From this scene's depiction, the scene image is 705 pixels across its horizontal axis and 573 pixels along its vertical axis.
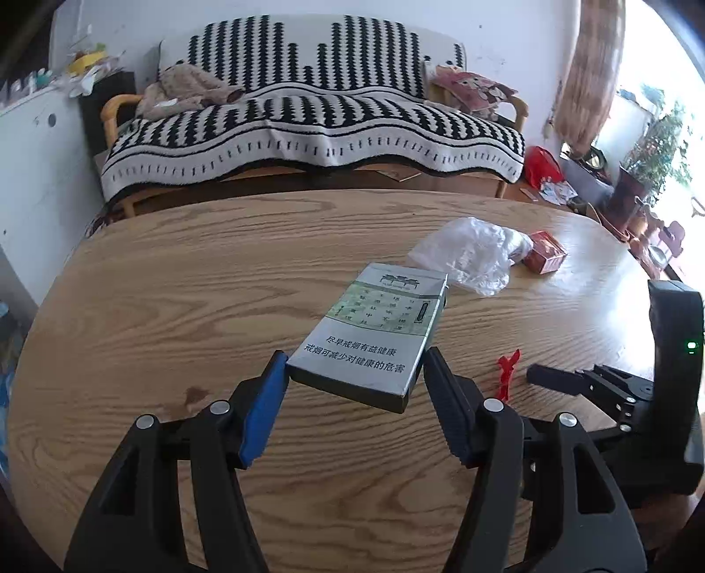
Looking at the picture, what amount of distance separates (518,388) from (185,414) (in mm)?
264

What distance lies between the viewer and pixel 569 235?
1.274ft

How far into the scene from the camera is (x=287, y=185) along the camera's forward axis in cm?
80.4

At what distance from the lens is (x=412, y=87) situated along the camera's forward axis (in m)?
1.058

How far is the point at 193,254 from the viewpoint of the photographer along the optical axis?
0.849 feet

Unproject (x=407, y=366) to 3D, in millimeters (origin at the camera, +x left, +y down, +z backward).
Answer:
(-23, 33, -107)

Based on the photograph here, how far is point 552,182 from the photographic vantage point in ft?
5.662

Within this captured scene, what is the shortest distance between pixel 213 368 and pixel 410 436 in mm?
151

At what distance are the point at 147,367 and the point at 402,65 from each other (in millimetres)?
1498

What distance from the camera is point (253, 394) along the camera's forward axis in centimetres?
8.2

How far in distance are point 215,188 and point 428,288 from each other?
830mm

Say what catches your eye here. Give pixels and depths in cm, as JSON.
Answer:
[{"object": "bag", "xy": [472, 256], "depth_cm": 23.5}, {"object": "wooden table", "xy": [176, 287], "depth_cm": 22.7}, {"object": "box", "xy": [544, 251], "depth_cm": 28.5}, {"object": "grey-green cigarette pack", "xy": [375, 331], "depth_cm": 12.3}, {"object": "black-and-white striped cover", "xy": [309, 115], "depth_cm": 68.1}]

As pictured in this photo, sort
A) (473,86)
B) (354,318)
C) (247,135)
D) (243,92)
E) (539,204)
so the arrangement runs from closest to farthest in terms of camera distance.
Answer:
(354,318) → (247,135) → (243,92) → (473,86) → (539,204)

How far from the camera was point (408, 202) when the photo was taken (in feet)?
1.202

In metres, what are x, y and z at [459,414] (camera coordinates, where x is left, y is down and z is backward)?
(-0.033, 0.040, -0.073)

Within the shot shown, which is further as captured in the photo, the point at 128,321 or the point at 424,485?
the point at 128,321

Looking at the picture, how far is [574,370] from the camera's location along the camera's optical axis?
7.76 inches
